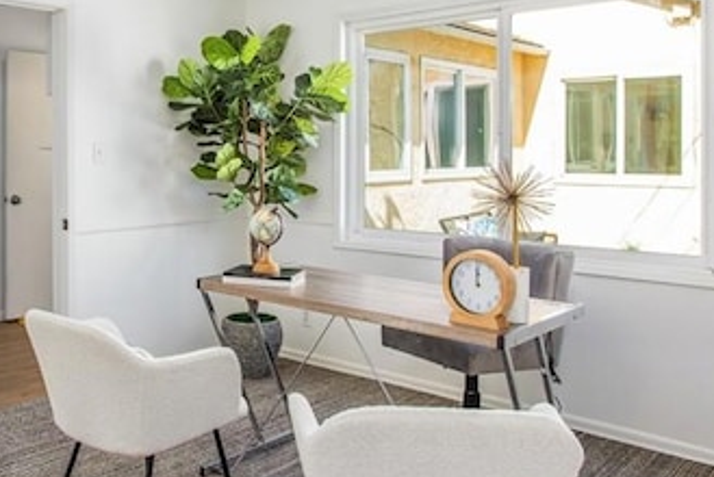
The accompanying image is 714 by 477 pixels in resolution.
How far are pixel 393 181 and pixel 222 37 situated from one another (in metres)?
1.37

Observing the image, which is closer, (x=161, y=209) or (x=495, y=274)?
(x=495, y=274)

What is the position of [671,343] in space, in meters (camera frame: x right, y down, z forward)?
(1.34, 0.45, 3.57)

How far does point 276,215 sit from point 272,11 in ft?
7.26

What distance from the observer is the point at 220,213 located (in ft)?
16.2

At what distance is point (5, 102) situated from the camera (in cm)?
545

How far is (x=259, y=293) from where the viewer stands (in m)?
2.95

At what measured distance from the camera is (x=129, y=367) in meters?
2.08

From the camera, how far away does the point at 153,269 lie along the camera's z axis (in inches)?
178

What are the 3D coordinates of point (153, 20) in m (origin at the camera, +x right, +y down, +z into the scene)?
(-1.24, -1.32, 4.42)

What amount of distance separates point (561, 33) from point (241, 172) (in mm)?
1999

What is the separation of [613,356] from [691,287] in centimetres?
47

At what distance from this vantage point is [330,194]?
471 centimetres

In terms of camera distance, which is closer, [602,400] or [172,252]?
[602,400]

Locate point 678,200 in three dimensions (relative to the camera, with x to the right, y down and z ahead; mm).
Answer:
(1411, -178, 3650)

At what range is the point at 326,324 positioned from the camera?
15.4 ft

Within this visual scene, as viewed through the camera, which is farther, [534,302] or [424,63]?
[424,63]

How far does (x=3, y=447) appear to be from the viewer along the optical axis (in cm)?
322

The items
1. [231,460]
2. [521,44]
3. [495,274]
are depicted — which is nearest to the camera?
[495,274]

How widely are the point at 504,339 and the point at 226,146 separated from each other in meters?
2.41

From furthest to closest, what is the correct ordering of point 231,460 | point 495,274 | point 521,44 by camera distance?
point 521,44, point 231,460, point 495,274

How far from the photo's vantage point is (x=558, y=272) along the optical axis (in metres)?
3.31

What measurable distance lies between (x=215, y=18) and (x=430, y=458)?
3940 millimetres
